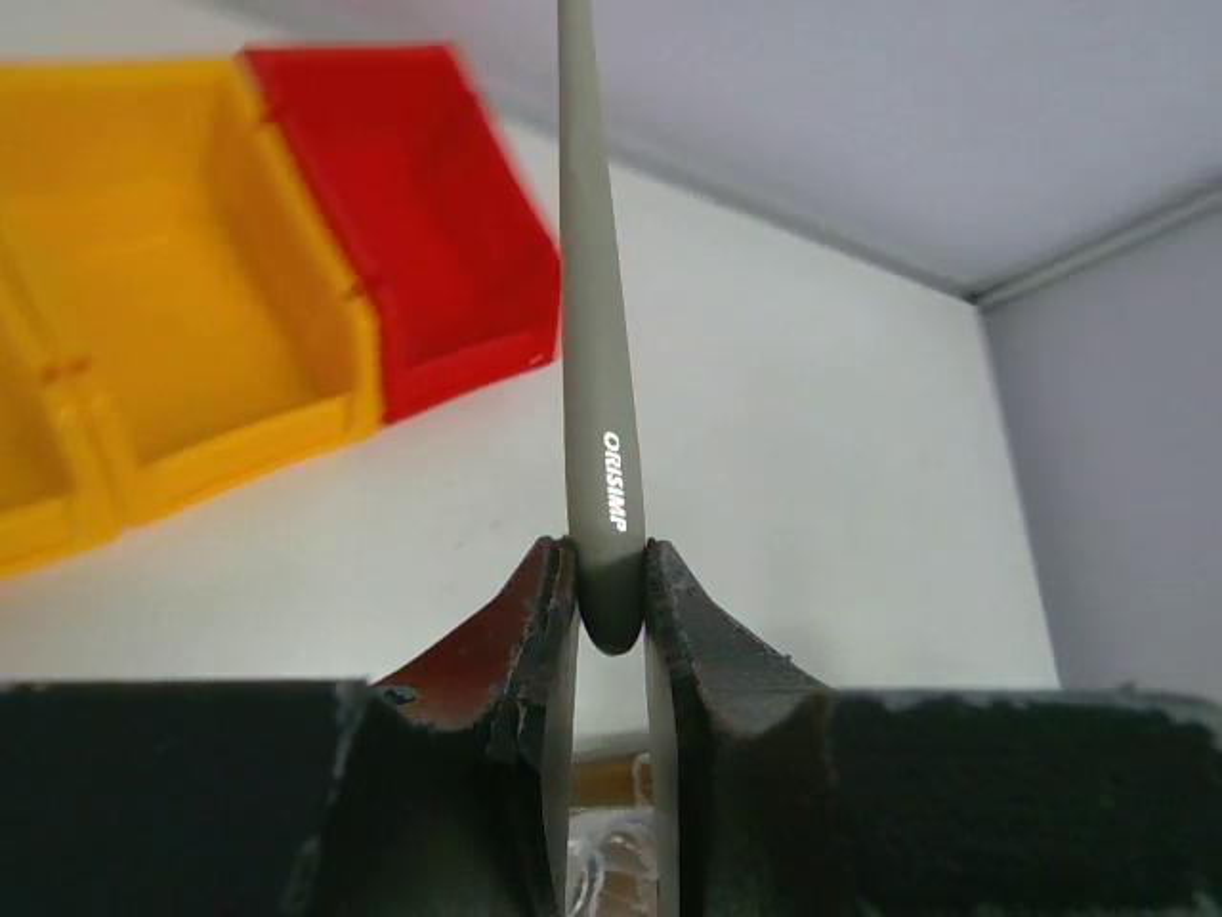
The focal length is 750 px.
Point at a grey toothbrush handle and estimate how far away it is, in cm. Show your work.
Location: (600, 411)
Edge pixels: (565, 329), (626, 325)
Apparent size = √((626 − 565)² + (329 − 325)²) = 61 px
Actual size ≈ 1.2 cm
Distance from the camera = focal length × actual size ÷ apparent size = 750 × 1.2 ÷ 61 = 14.8 cm
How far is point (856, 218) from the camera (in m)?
0.73
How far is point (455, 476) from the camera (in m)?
0.43
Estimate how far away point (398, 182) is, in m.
0.46
